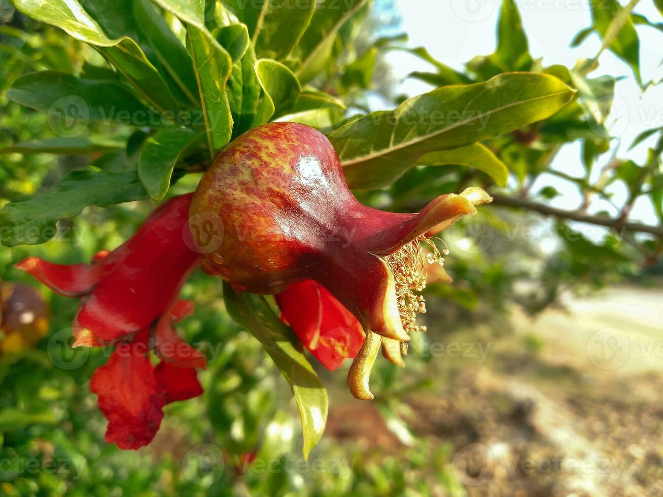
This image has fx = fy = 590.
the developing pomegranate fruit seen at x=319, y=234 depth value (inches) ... 4.2
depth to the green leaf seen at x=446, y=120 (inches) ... 4.7
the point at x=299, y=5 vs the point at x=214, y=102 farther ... point at x=299, y=5
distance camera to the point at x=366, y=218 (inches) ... 4.2
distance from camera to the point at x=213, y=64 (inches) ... 4.0
